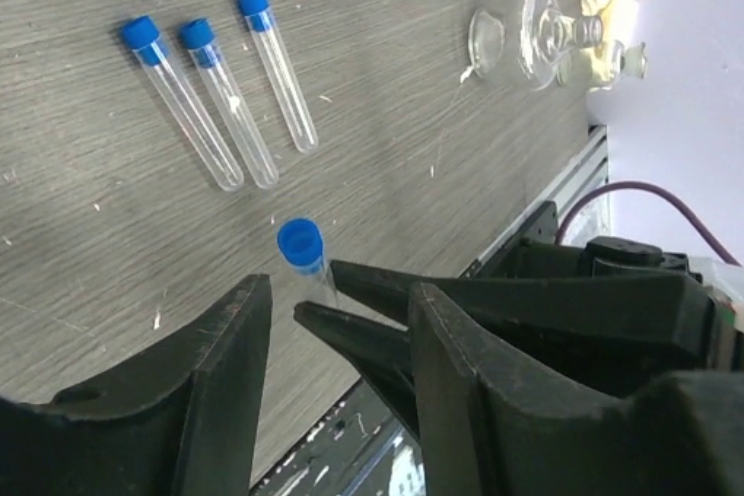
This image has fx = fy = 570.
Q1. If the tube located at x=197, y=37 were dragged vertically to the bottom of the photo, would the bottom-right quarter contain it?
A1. No.

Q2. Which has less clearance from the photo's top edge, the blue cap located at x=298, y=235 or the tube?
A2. The tube.

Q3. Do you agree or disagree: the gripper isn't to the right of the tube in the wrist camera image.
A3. Disagree.

